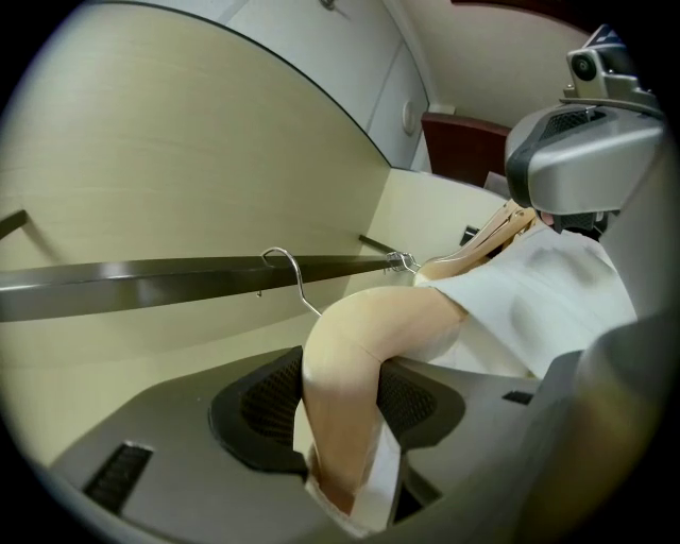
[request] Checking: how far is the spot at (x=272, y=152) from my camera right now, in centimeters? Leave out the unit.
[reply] 22.3
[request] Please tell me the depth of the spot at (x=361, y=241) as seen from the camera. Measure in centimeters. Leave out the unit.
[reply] 55.7
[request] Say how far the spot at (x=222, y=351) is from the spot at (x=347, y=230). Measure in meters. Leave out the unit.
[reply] 0.455
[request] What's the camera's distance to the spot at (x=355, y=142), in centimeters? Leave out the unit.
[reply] 33.1
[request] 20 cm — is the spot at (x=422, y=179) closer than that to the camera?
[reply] No
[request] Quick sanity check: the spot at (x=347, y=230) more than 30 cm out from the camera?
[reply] Yes
